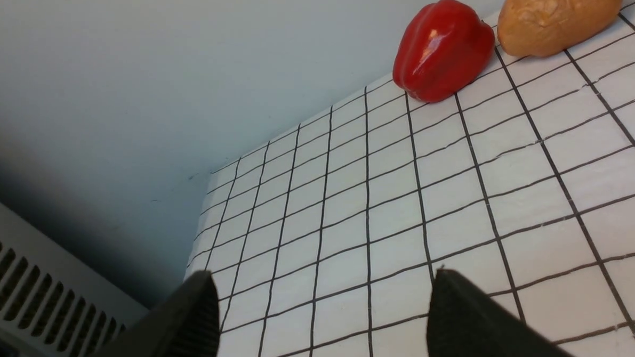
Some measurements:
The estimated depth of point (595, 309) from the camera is 25 centimetres.
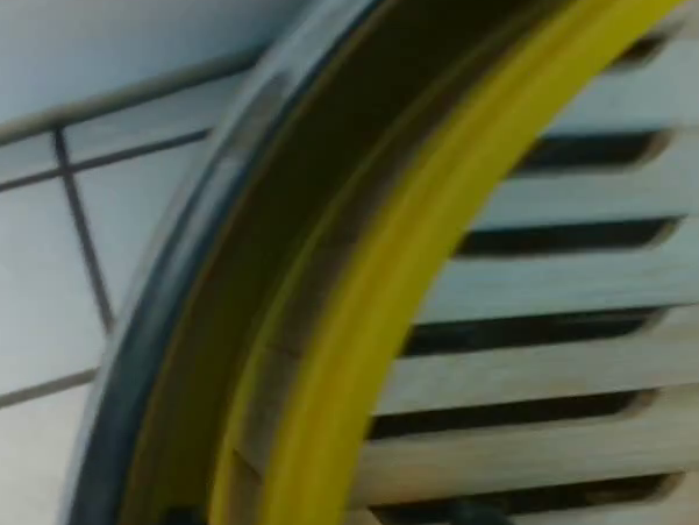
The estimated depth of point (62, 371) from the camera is 18 centimetres.
